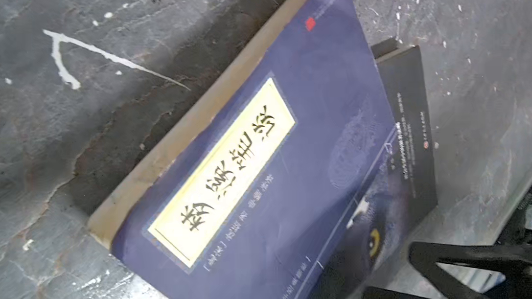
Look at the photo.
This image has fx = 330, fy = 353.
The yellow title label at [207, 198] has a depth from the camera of 6 in.
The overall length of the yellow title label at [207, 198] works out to 4 in.
